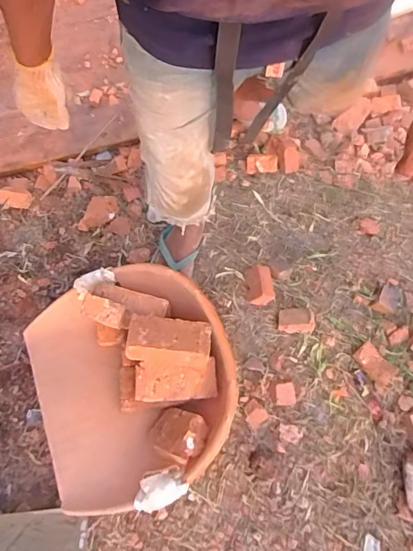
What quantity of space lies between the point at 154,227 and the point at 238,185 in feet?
0.861

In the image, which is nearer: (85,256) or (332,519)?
(332,519)

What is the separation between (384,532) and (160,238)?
736mm

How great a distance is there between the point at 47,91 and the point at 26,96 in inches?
1.20

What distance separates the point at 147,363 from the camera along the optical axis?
87.5 cm

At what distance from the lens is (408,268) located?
3.611 ft

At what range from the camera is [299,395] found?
38.93 inches

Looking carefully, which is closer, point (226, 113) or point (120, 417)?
point (226, 113)

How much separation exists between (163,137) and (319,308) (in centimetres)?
59.7

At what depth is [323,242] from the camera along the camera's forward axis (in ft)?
3.725

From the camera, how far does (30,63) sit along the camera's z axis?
52.1 centimetres

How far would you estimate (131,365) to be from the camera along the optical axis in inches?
36.27

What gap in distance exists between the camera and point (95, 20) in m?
1.278

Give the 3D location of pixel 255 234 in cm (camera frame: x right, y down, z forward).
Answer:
(12.1, -11.0, 115.3)

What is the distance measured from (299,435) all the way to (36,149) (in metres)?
0.965

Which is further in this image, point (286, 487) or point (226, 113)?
point (286, 487)

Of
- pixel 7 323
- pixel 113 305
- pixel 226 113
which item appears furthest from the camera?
pixel 7 323

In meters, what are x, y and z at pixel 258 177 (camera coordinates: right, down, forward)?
(0.143, -0.273, 1.242)

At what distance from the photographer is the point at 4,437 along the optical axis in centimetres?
93.1

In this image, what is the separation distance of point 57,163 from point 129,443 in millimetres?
749

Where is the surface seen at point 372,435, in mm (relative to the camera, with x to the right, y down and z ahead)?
(320, 303, 963)

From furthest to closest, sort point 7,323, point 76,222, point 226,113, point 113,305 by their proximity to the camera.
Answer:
point 76,222 > point 7,323 > point 113,305 > point 226,113

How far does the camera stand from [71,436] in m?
0.905
